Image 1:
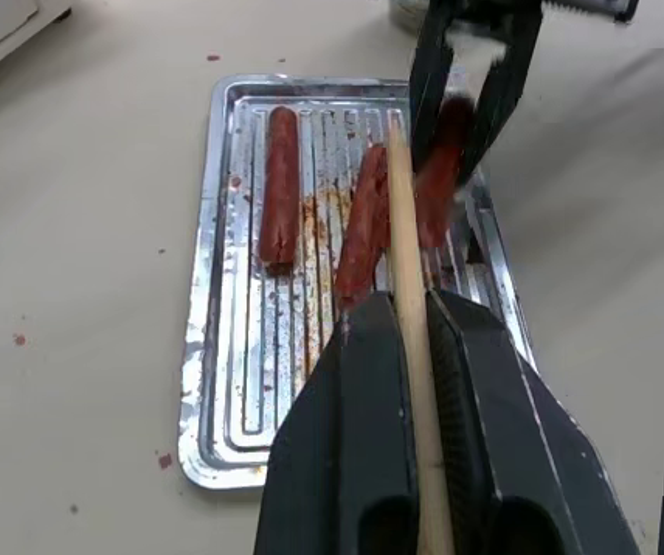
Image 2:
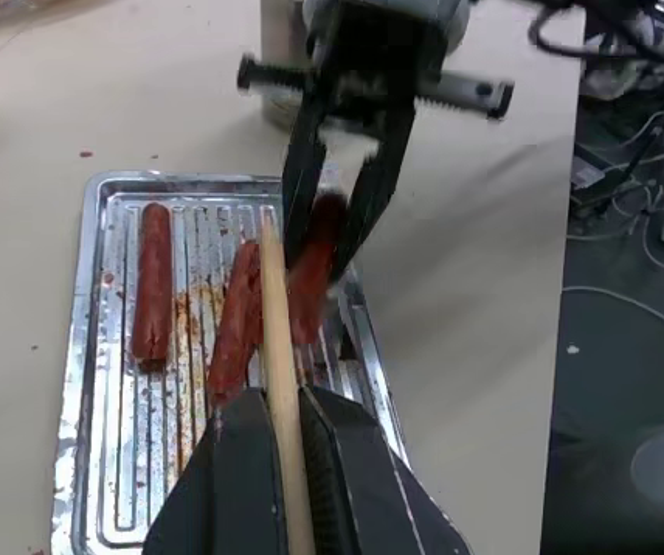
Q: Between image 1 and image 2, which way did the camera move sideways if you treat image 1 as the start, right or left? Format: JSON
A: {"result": "right"}
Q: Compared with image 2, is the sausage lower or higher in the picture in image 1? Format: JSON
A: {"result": "higher"}
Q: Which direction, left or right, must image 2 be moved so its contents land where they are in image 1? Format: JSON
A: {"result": "right"}
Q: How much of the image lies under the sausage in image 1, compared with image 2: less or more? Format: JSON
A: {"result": "more"}
